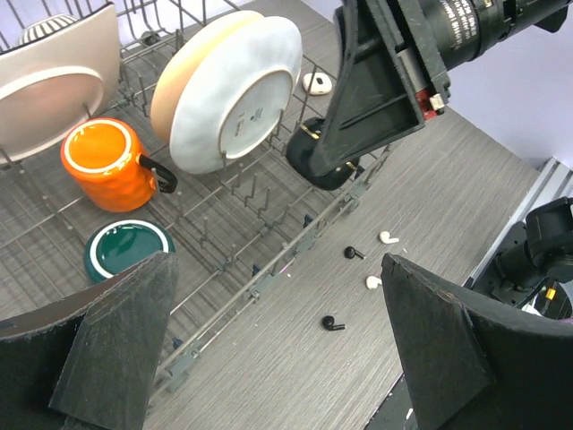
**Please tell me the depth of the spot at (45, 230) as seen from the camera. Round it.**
18 inches

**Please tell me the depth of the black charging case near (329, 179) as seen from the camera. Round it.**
10 inches

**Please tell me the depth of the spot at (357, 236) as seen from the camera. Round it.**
21 inches

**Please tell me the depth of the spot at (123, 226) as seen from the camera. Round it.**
14 inches

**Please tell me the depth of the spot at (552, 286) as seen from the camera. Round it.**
22 inches

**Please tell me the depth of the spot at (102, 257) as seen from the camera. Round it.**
13 inches

